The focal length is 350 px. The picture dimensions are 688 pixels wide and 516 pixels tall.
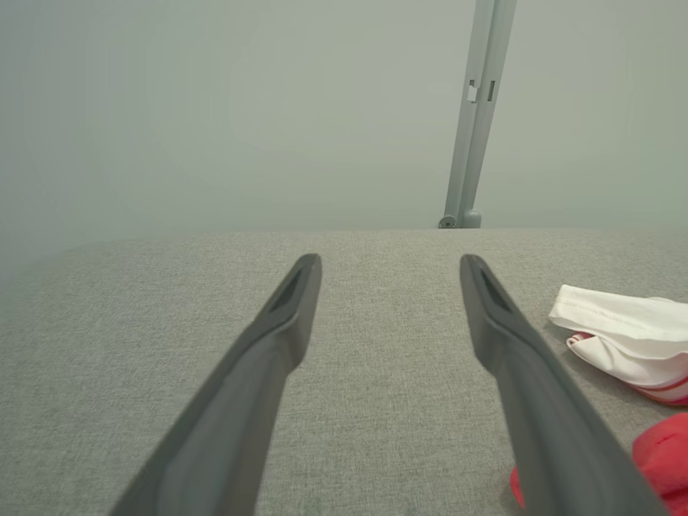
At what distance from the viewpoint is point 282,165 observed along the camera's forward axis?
0.648 meters

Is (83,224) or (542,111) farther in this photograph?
(83,224)

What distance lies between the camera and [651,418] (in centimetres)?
19.3

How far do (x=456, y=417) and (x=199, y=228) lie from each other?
2.092 feet

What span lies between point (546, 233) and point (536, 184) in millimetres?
345

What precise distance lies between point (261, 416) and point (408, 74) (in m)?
0.613

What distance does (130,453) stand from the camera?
0.196 metres

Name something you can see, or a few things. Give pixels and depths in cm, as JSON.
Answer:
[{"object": "bunched sleeve", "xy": [666, 337], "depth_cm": 18.7}, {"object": "grey metal post", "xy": [476, 115], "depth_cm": 61.5}]

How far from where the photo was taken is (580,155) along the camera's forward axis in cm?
65.6

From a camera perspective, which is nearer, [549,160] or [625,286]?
[625,286]

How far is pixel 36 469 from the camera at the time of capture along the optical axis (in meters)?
0.191

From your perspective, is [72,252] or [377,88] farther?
[377,88]

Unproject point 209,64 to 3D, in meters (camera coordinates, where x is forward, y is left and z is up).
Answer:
(0.558, 0.210, 0.306)

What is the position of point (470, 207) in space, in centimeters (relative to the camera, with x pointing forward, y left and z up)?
(71.5, -26.8, 10.7)

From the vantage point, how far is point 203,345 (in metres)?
0.256

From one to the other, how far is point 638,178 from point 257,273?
2.682 feet

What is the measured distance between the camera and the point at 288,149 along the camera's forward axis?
2.077ft

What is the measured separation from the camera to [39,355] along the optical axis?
0.259 meters
